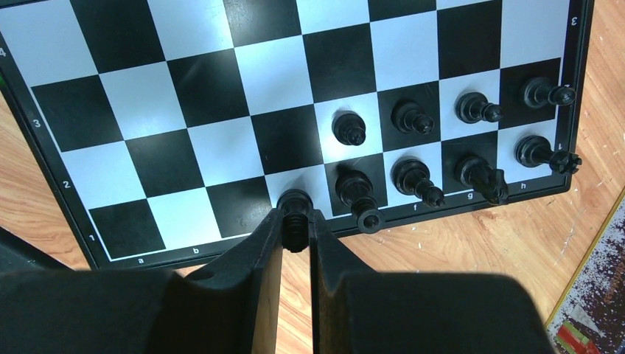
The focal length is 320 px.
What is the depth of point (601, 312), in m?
0.206
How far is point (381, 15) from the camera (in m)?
0.143
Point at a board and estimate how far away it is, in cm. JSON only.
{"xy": [222, 88], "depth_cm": 14.9}
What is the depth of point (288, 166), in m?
0.164
